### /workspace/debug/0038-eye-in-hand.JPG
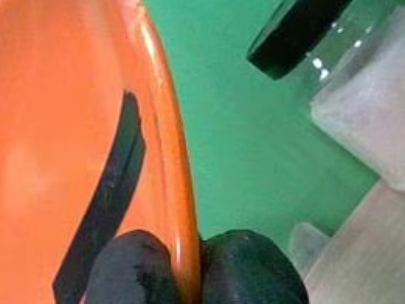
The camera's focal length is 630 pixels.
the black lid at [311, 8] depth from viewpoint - 16in
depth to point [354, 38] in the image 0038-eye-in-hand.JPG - 17in
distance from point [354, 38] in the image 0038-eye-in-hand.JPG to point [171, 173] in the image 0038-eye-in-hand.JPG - 14in
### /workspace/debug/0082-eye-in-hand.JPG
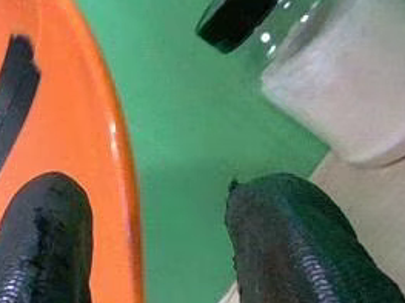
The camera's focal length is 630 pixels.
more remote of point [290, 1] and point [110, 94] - point [290, 1]
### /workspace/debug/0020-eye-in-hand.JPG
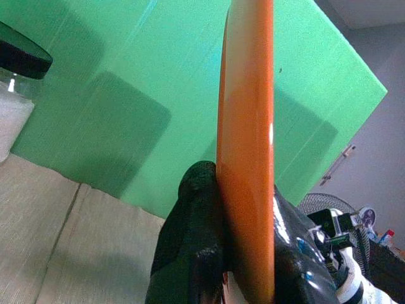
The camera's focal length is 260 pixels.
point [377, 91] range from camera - 22in
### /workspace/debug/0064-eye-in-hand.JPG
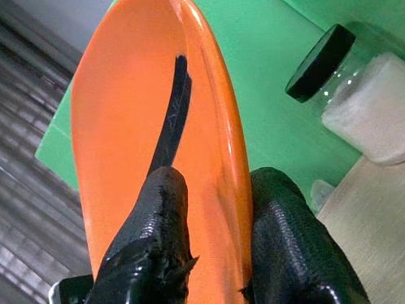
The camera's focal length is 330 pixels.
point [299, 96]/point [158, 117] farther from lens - point [299, 96]
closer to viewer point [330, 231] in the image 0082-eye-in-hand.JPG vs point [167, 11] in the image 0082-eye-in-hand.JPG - point [330, 231] in the image 0082-eye-in-hand.JPG
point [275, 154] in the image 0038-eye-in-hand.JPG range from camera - 21in
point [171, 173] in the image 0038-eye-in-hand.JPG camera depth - 3in
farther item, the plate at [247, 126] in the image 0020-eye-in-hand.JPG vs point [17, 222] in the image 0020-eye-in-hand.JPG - point [17, 222] in the image 0020-eye-in-hand.JPG
